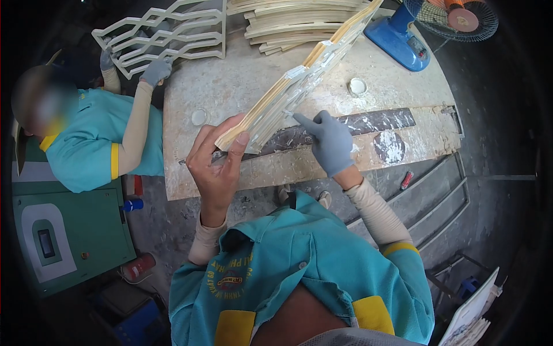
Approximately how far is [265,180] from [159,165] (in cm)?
49.0

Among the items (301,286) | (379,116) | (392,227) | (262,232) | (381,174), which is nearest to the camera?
(301,286)

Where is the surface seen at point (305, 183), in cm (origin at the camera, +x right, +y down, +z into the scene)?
(19.2, 5.6, 136.9)

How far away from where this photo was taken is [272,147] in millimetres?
534

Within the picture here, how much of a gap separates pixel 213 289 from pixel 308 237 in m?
0.159

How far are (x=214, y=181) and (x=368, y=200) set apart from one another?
0.283 meters

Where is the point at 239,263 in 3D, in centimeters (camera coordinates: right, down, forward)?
(-5.7, 12.2, 22.3)

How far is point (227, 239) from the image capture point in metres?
0.249

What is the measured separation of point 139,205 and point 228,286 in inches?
78.31

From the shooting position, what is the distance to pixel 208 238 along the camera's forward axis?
0.260 m

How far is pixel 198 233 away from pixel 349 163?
0.311m

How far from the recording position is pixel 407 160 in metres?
0.466

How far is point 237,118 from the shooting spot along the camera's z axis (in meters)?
0.216

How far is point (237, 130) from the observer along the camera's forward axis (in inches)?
8.67

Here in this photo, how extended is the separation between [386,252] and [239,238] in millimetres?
299

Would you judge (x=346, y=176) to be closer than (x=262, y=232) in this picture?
No

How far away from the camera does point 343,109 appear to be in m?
0.507

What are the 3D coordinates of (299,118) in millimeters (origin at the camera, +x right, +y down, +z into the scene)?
(40, -123, 363)

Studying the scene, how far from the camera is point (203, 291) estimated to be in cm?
18.3

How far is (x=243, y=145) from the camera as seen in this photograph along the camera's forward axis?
0.718 feet

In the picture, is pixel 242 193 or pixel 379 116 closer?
pixel 379 116

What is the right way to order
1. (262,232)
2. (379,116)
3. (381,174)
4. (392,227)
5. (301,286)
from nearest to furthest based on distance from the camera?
(301,286) → (262,232) → (392,227) → (379,116) → (381,174)

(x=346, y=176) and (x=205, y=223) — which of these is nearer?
(x=205, y=223)
